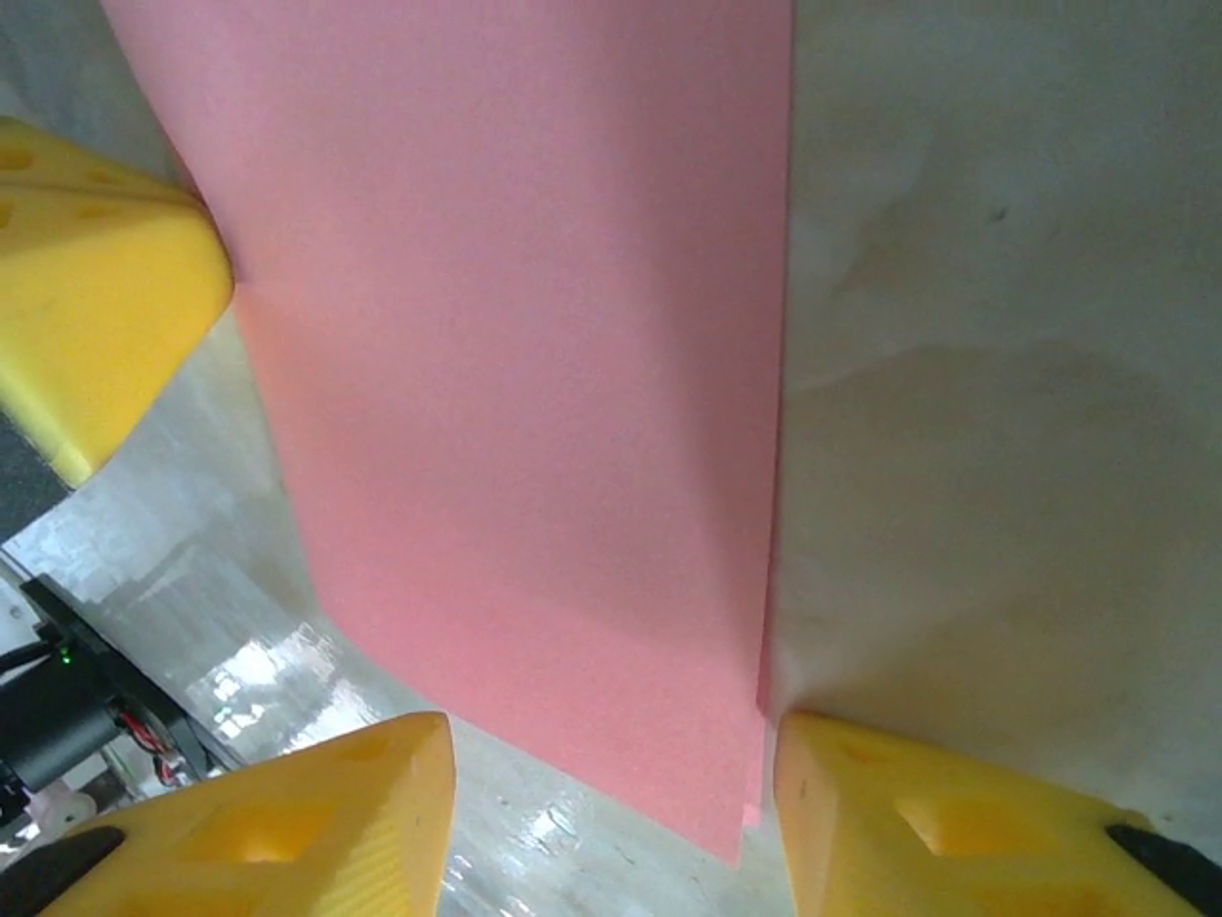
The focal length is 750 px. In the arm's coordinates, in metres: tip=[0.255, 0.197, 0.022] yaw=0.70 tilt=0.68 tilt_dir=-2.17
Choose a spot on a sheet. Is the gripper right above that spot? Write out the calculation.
Sheet: pixel (516, 344)
Going straight down, the gripper lands at: (672, 685)
Offset right in the image ≈ -0.023 m
Offset up in the image ≈ 0.044 m
Image right, in the arm's axes = (cos(yaw), sin(yaw)) = (cos(0.70), sin(0.70)) = (0.765, 0.644)
Image up, in the arm's axes = (-sin(yaw), cos(yaw)) = (-0.644, 0.765)
Move = offset right × image right + offset up × image up = -0.023 × (0.765, 0.644) + 0.044 × (-0.644, 0.765) = (-0.046, 0.019) m
New position = tip + move = (0.255, 0.197) + (-0.046, 0.019) = (0.209, 0.216) m
Distance to move = √((-0.046)² + 0.019²) = 0.050 m
Lined up (within 0.02 m)? 0.050 ≥ 0.02, so no
